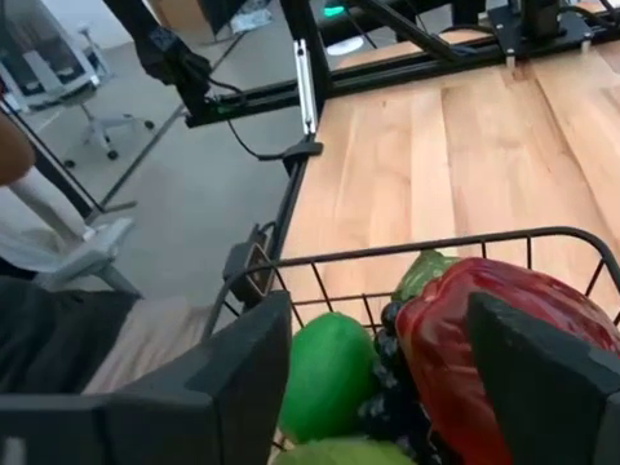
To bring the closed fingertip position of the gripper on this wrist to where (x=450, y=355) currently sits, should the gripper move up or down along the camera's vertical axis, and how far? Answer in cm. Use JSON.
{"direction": "down", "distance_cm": 2.1}

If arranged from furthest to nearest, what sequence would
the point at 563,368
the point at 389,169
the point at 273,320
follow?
1. the point at 389,169
2. the point at 273,320
3. the point at 563,368

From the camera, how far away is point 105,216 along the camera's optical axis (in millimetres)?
2564

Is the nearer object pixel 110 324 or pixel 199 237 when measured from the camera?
pixel 110 324

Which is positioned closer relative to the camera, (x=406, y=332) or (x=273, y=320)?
(x=273, y=320)

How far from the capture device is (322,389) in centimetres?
22.9

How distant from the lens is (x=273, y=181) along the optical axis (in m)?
2.270

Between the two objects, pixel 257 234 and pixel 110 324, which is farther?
pixel 110 324

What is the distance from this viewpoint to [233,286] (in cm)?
41.2

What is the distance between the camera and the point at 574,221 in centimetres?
37.9

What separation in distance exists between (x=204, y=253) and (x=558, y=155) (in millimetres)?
1726

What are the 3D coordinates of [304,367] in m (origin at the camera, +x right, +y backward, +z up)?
(-0.003, -0.239, -0.077)

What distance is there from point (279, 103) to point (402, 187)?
1.178 ft

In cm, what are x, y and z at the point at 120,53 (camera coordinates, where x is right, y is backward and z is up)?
(-211.2, -490.5, 201.3)

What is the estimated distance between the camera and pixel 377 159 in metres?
0.557

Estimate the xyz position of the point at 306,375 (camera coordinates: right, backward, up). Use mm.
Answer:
(-1, -236, -80)

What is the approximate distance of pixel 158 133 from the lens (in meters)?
3.214

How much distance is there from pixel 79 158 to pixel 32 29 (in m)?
0.900

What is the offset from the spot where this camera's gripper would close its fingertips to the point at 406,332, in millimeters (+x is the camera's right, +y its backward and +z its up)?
(15, -41, -17)

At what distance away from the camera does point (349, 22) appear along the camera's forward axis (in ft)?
2.836

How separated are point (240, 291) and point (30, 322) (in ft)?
1.590

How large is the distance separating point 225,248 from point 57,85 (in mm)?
1990

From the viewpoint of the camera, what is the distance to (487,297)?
0.097m

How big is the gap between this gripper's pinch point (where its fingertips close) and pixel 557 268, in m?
0.312

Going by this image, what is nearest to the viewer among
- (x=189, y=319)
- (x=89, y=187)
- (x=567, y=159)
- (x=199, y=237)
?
(x=567, y=159)

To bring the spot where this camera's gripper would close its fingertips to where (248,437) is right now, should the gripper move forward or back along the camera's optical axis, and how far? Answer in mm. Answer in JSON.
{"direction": "back", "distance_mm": 35}

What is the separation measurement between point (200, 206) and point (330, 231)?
1928 millimetres
